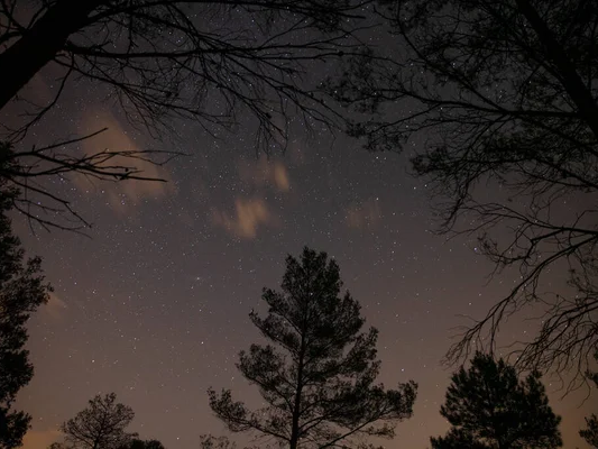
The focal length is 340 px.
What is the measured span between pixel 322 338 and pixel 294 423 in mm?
2530

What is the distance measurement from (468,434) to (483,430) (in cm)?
65

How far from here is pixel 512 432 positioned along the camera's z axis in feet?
45.4

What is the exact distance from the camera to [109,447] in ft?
66.3

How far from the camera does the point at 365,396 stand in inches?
387

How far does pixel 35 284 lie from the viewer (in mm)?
8943

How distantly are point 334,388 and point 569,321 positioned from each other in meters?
8.07

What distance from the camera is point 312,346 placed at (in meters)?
10.8

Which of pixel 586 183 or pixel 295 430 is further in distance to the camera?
pixel 295 430

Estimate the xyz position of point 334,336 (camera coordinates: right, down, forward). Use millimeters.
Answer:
(1132, 3566, 10892)

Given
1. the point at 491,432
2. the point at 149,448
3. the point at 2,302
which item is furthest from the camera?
the point at 149,448

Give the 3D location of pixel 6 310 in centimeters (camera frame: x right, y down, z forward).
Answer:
(-758, 222, 843)

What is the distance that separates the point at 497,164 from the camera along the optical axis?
379 cm

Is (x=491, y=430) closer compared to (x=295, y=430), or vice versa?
(x=295, y=430)

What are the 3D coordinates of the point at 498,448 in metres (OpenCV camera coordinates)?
(7.82, 8.79, 13.68)

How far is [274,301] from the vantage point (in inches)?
450

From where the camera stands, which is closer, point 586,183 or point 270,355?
point 586,183

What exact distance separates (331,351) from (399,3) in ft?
31.3

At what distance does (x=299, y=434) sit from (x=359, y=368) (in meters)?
2.56

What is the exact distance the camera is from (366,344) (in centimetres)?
1065

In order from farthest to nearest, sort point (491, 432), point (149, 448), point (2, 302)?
point (149, 448) > point (491, 432) > point (2, 302)

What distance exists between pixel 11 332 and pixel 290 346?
772 cm

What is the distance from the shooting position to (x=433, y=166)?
13.3ft
